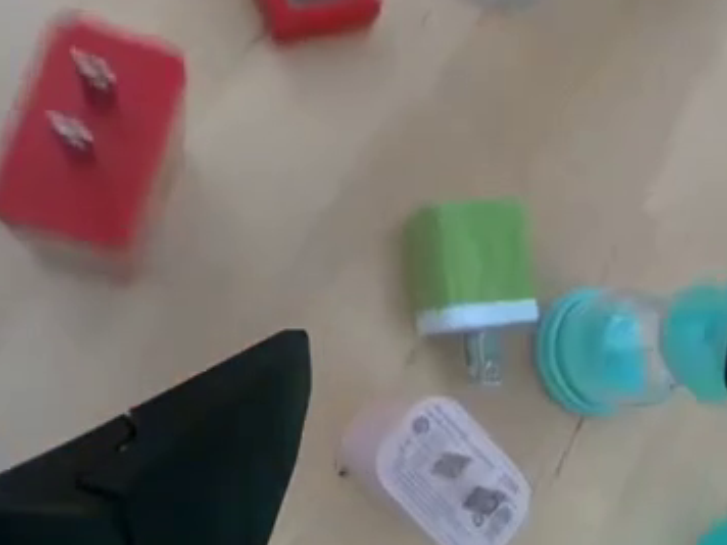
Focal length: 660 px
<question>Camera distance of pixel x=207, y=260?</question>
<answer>203 millimetres.</answer>
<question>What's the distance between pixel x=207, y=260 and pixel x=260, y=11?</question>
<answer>83 millimetres.</answer>
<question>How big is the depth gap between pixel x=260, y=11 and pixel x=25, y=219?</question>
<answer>77 millimetres.</answer>
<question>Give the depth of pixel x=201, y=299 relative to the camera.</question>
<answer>200 millimetres.</answer>
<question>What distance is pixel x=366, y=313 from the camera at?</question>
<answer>213 millimetres.</answer>
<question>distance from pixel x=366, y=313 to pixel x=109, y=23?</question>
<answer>115 millimetres.</answer>
